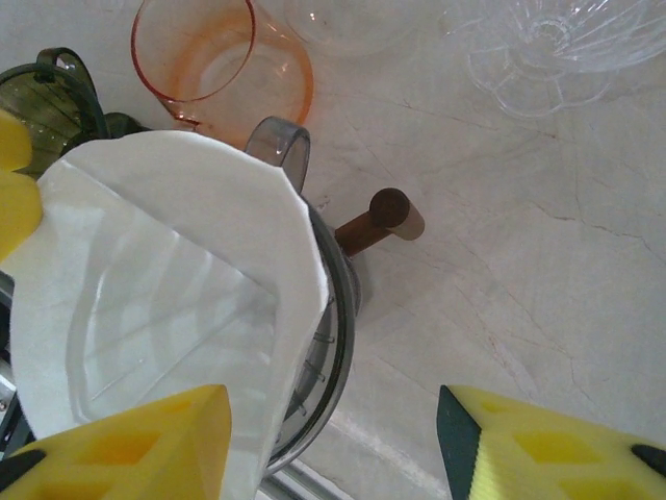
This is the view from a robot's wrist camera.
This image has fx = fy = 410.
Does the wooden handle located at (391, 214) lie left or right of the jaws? Right.
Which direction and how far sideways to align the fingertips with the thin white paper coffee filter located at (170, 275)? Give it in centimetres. Left 5 centimetres.
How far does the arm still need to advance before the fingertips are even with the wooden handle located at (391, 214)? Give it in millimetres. 113 millimetres.
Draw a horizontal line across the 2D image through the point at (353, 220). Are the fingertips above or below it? Below.
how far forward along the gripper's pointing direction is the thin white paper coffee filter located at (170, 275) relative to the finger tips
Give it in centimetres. 5 centimetres.
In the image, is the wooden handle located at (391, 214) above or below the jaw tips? Above.
